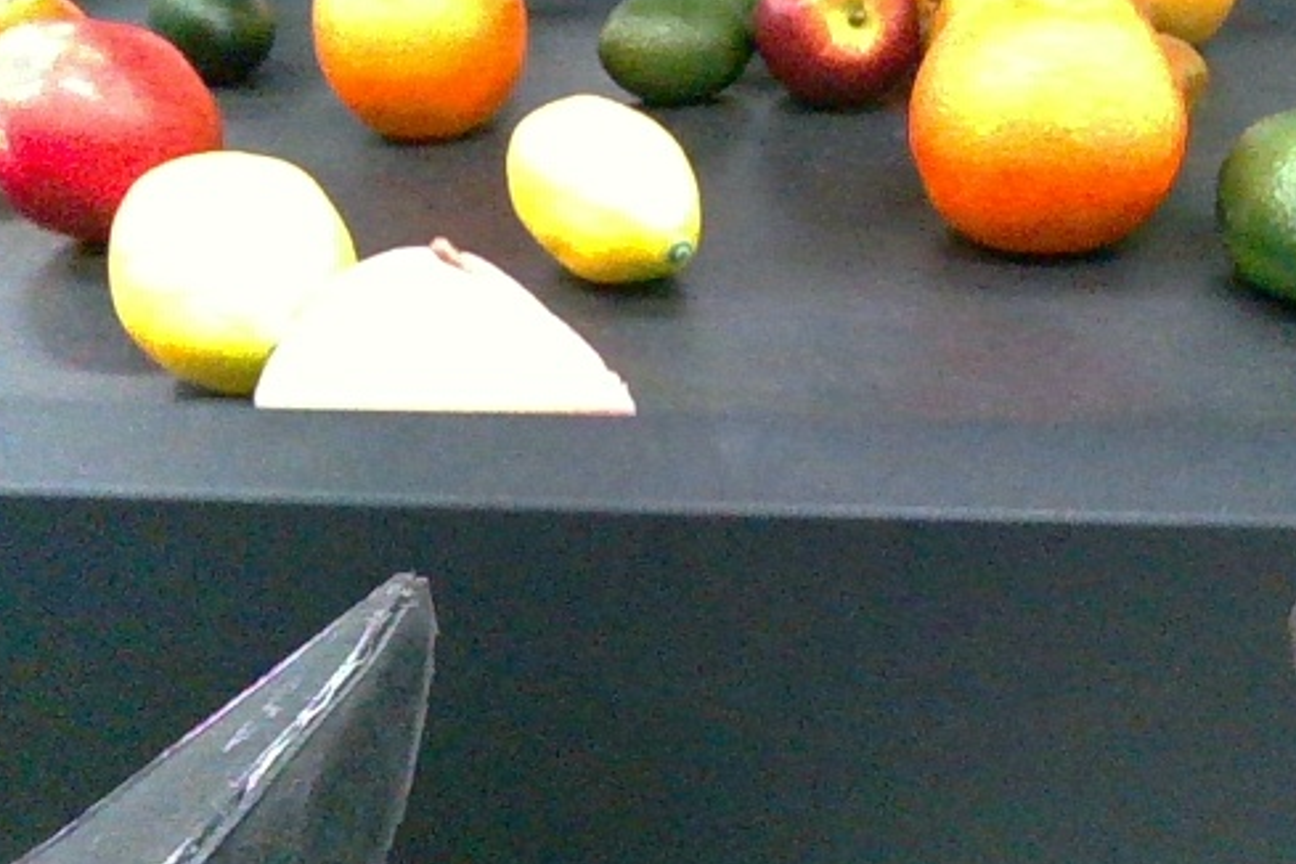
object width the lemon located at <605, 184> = 7 cm
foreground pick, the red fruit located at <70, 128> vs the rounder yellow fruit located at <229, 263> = the rounder yellow fruit
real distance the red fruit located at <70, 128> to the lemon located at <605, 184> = 19 cm
